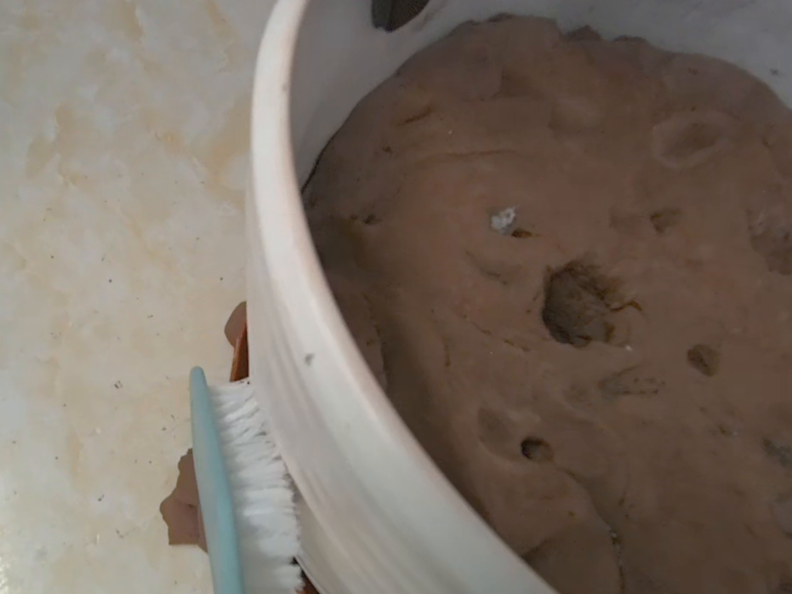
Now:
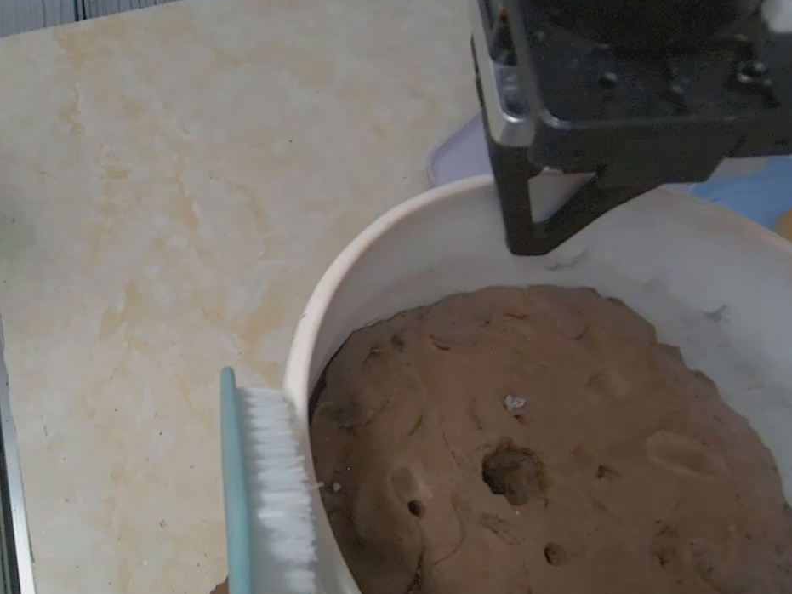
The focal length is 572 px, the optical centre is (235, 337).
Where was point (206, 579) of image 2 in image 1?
[174, 445]
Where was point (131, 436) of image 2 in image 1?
[73, 285]
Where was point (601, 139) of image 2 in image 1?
moved
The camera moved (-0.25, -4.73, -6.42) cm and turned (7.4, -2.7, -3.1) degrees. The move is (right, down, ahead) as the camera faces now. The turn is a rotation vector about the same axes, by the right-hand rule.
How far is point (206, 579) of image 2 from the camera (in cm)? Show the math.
Same point in image 1: (174, 445)
Lens distortion: small, but non-square pixels can throw off triangulation
Depth ≈ 31.0 cm
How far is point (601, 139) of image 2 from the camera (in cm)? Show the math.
Same point in image 1: it moved, so can't triangulate
Depth ≈ 14.0 cm
